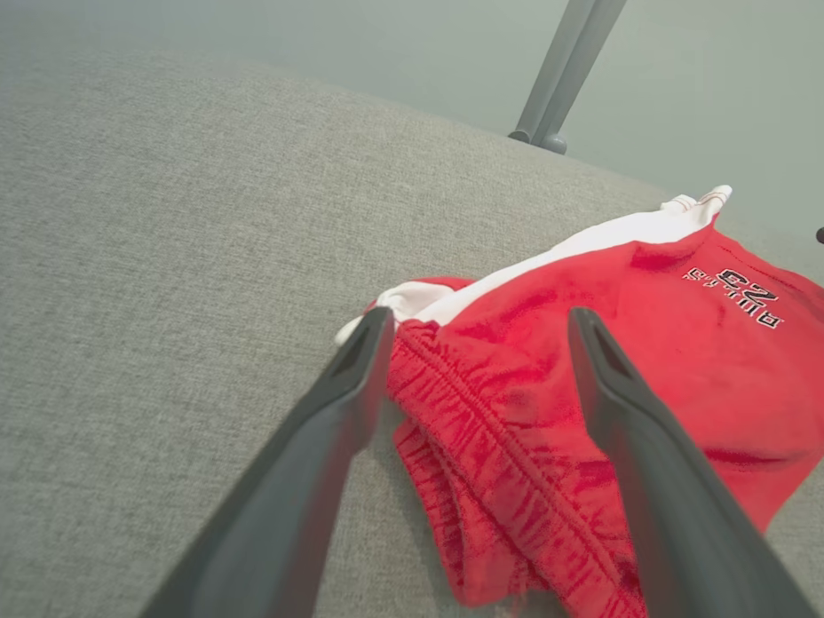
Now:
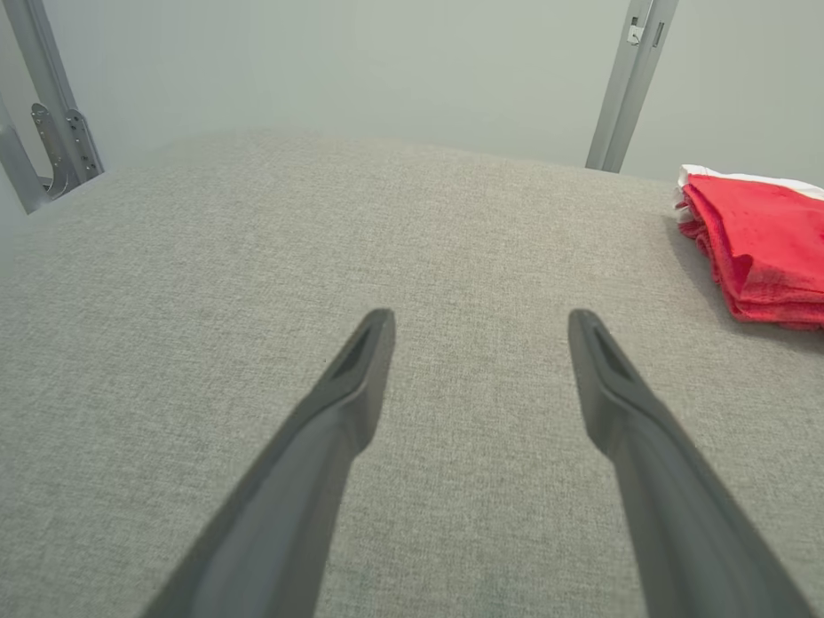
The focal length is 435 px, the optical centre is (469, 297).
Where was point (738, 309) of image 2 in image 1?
hidden
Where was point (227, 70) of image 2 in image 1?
out of view
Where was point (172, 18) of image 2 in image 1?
out of view
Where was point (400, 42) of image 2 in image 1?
out of view
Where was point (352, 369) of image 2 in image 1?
on the gripper
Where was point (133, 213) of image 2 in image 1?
out of view
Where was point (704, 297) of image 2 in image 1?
hidden
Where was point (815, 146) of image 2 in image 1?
[777, 133]
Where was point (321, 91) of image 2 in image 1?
out of view
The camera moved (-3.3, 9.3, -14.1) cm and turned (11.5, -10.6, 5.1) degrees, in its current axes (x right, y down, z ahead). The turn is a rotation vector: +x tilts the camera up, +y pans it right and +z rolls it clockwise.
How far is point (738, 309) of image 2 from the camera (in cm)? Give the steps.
In image 1: hidden, so can't triangulate
Estimated depth ~ 25.9 cm
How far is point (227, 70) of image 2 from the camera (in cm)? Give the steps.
In image 1: out of view, so can't triangulate
Estimated depth ~ 74.5 cm
